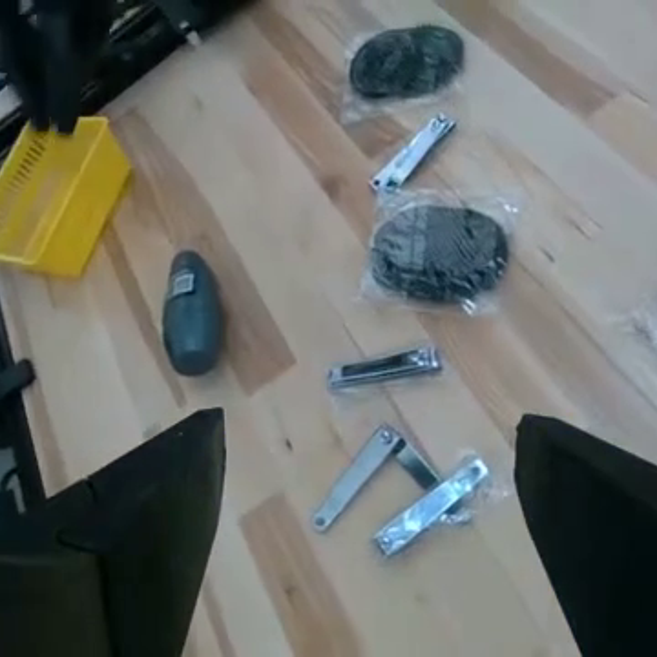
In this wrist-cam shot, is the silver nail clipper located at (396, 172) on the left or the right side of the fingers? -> I'm going with right.
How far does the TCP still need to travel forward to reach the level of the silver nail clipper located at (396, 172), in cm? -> About 36.7 centimeters.
